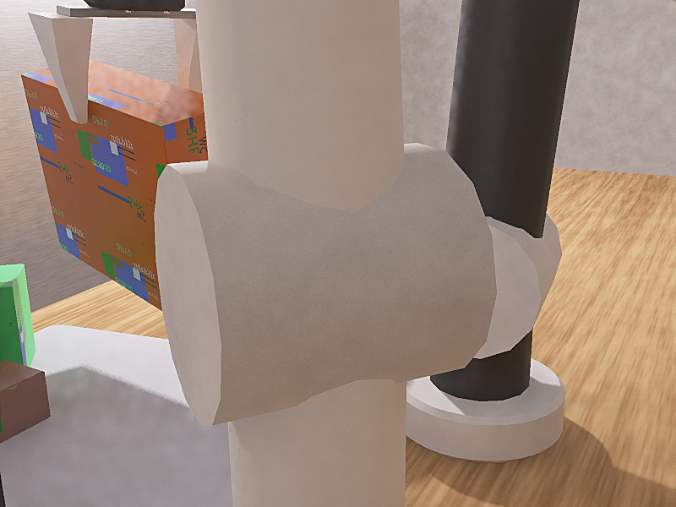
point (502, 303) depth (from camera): 48 cm.
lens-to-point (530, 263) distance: 47 cm.
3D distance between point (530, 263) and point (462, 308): 21 cm.
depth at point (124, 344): 72 cm.
